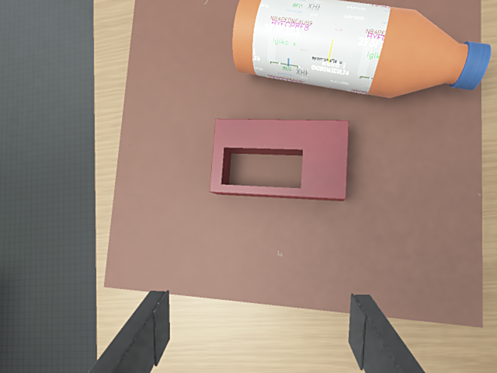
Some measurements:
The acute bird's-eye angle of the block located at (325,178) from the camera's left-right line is 4 degrees.
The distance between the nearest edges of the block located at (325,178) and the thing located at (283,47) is 0.9 inches.
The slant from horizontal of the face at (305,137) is 0 degrees.
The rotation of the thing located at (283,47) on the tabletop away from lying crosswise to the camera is 14 degrees.
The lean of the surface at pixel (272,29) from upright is 70 degrees.
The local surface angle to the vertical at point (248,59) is 25 degrees.
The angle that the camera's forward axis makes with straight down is 13 degrees.
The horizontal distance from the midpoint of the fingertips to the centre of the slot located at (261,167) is 3.2 inches.
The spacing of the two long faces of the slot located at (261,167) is 1.1 inches.
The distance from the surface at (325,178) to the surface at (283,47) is 3.8 inches.
